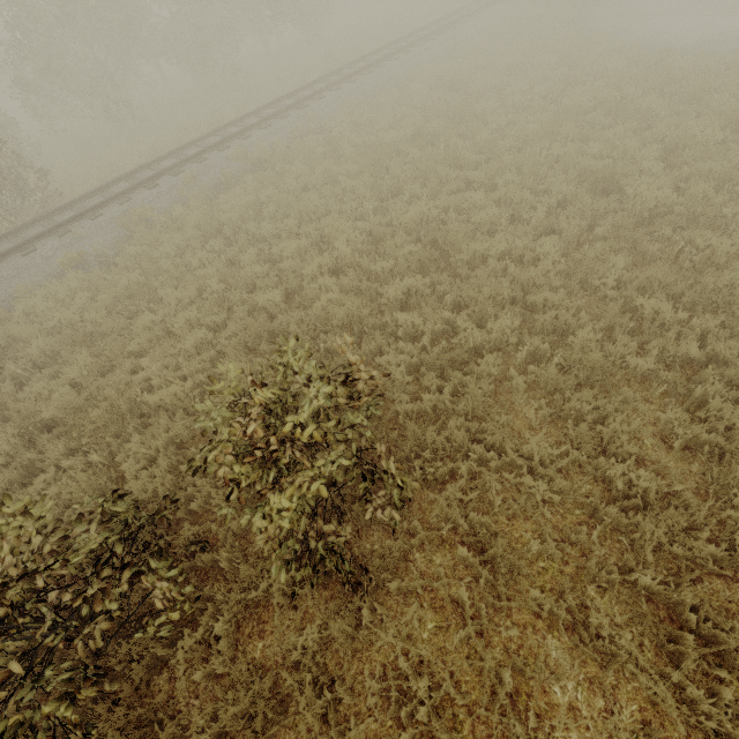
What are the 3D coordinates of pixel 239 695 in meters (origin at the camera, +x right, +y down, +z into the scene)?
(-1.21, 3.04, 3.44)

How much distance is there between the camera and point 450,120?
12414 mm

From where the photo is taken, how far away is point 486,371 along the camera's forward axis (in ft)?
17.8

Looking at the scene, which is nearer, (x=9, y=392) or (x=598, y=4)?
(x=9, y=392)

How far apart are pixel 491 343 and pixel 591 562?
10.3 feet

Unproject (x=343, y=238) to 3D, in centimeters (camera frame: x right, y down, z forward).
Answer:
(-57, -286, 806)

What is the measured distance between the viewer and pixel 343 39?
24078 mm

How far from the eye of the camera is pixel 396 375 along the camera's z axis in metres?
5.36

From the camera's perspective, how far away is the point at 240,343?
7.12 m

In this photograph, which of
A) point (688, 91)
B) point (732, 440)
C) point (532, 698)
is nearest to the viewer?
point (532, 698)

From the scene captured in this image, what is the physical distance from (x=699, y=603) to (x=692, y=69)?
1574cm

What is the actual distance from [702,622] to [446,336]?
451 centimetres

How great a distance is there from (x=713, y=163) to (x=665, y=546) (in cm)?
782

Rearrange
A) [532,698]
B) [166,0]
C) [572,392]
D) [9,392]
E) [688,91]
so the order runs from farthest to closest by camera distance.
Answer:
[166,0] → [688,91] → [9,392] → [572,392] → [532,698]

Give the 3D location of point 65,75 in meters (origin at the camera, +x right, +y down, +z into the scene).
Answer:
(-13.42, -12.96, 16.30)

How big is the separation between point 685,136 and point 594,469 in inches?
348

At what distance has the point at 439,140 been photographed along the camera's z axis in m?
11.4

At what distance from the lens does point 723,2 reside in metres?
15.9

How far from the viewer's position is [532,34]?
16.3 meters

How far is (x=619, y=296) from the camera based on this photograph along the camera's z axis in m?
5.54

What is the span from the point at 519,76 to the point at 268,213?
398 inches

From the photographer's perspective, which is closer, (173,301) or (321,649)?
(321,649)

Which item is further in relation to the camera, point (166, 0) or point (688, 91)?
point (166, 0)
